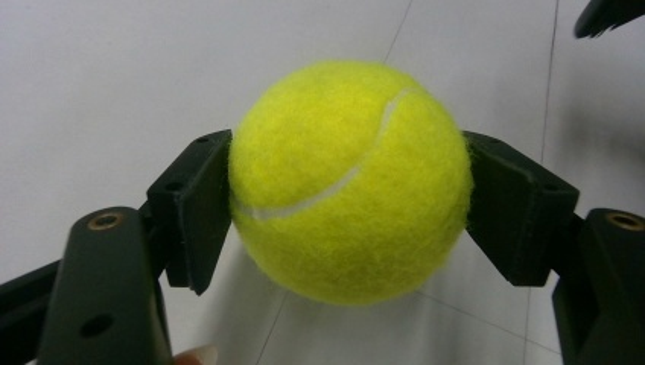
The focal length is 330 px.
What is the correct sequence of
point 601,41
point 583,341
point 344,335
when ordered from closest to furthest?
point 583,341, point 344,335, point 601,41

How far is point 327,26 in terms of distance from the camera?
18.8 cm

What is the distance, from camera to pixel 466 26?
20.6 centimetres

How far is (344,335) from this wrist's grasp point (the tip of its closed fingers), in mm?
61

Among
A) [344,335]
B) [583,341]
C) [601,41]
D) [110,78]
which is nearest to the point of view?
[583,341]

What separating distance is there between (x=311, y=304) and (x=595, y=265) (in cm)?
8.7

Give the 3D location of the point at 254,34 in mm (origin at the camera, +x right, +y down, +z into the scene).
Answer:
(-36, -80, 177)

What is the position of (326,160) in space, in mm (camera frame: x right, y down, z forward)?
(1, -4, 60)

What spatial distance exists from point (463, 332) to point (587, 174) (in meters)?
0.112

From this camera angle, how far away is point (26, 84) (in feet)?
0.471

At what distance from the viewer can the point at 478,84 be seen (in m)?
0.186

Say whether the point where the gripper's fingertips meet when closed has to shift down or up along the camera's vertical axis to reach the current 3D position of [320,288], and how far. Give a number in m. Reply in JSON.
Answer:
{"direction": "down", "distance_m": 0.027}

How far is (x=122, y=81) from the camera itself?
0.498ft

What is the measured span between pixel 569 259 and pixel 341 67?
65 mm

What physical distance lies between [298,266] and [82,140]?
12.2 centimetres

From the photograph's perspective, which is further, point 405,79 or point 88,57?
point 88,57

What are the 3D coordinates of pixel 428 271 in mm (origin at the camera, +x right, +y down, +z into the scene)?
(24, 20, 74)

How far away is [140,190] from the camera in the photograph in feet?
0.428

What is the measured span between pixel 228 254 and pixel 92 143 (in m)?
0.075

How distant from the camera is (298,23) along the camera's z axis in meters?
0.186

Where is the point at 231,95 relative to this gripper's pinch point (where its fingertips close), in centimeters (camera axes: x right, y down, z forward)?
(-4.8, -3.7, 5.0)

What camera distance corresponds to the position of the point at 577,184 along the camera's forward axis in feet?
0.541

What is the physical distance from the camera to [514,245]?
0.077m

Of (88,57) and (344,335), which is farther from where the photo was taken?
(88,57)

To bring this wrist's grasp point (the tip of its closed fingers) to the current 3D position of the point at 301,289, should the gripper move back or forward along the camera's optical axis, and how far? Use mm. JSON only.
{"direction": "back", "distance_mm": 34}

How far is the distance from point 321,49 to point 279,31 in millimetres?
26
